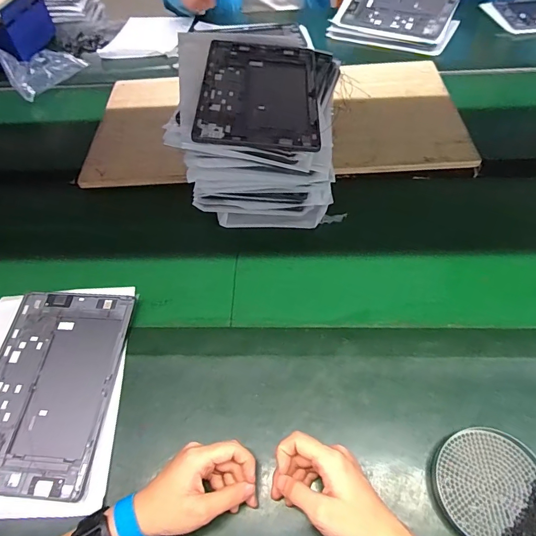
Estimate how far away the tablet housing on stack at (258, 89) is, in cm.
57.5
